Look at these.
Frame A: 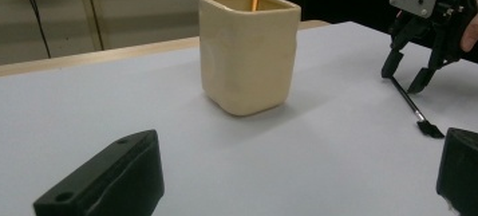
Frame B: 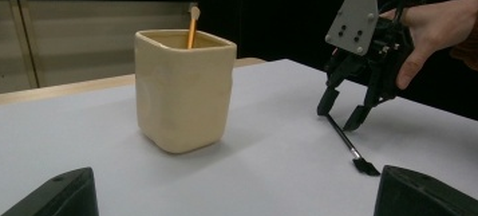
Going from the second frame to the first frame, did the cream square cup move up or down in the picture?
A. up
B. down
A

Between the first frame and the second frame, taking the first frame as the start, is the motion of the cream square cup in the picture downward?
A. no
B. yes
B

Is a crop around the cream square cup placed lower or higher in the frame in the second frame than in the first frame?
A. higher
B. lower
B

